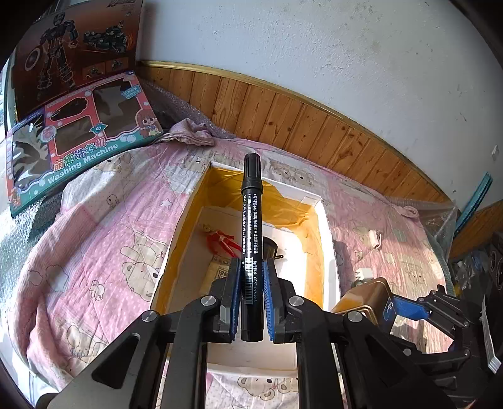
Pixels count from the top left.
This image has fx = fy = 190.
> how wide the black marker is? [inches]
about 0.5 inches
> closer to camera: the pink bed quilt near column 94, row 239 or the black marker?
the black marker
